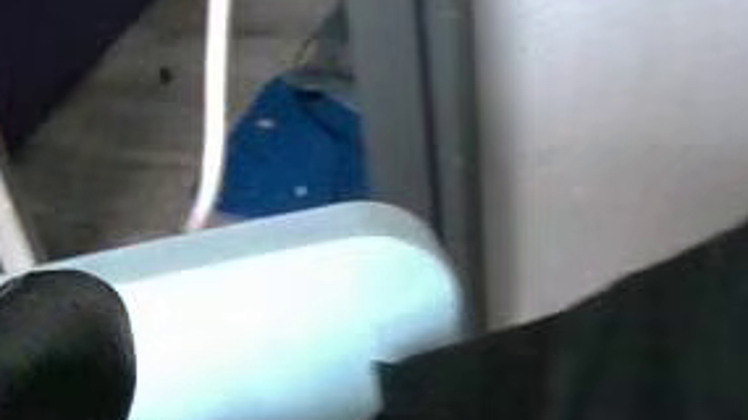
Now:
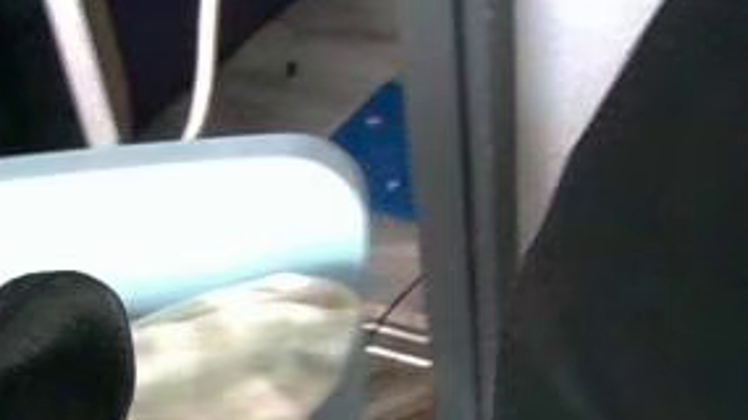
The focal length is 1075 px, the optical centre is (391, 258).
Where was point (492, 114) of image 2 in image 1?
[456, 123]
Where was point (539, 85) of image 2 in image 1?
[505, 85]
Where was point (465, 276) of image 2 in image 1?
hidden
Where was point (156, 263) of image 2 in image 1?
[212, 387]
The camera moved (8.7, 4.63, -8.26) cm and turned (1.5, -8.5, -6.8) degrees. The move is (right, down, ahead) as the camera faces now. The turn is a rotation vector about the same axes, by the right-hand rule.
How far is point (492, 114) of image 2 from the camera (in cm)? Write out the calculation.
In image 1: (456, 123)
Lens distortion: small
Corrected for the turn = (456, 123) rotated by (-1.5, 8.5, 6.8) degrees = (632, 167)
Shift in x = 632 - 492 = 140 px
Pixels from centre = 632 - 391 = 241 px
Depth = (focal length × move right - pixels from centre × move ahead) / shift = (1075 × 8.7 - 241 × (-8.26)) / 140 = (9352.5 - (-1990.66)) / 140 = 11343.16 / 140 = 81.0 cm
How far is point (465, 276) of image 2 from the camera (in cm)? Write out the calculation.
In image 1: hidden, so can't triangulate
Depth by eye ≈ 88.2 cm
